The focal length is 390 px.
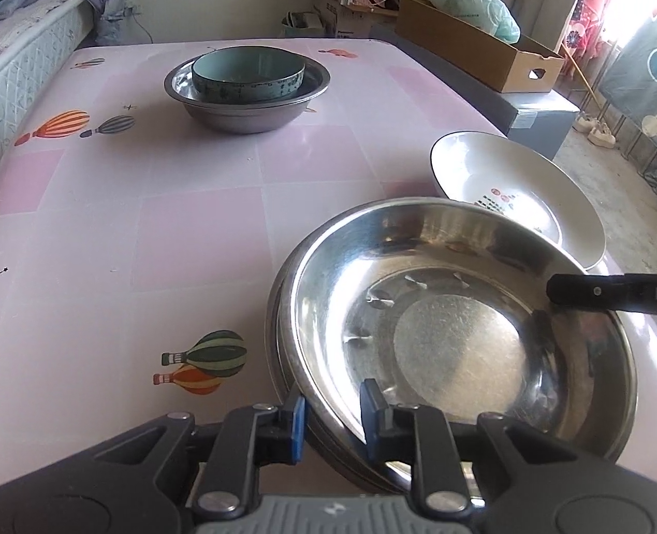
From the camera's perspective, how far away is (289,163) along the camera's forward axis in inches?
13.04

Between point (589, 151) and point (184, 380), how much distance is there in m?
2.121

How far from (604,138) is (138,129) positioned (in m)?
2.233

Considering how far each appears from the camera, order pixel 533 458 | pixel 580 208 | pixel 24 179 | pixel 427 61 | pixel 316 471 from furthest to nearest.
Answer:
pixel 427 61
pixel 580 208
pixel 24 179
pixel 316 471
pixel 533 458

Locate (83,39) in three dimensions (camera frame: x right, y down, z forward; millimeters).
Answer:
(-954, -919, 1089)

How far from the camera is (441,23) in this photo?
0.783m

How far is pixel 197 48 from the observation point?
0.517 meters

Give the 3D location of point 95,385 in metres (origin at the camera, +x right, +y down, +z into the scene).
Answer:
(-0.135, 0.065, 0.184)

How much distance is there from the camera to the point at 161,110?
0.374 metres

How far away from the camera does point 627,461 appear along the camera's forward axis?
189mm

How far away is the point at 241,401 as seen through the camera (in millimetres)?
195

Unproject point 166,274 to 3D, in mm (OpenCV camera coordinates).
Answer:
(-107, 3, 240)

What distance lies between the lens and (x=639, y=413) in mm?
216

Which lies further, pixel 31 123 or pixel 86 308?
pixel 31 123

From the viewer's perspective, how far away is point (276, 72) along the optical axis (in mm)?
375

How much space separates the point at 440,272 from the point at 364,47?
52.5 cm

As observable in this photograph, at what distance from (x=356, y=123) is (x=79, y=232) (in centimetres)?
29.1

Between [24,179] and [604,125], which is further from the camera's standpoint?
[604,125]

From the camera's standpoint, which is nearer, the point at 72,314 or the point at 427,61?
the point at 72,314

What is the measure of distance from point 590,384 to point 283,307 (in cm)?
17.3

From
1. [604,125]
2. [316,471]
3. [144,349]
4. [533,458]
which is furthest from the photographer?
[604,125]

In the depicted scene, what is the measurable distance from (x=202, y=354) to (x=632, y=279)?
239 mm

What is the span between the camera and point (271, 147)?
0.345 m
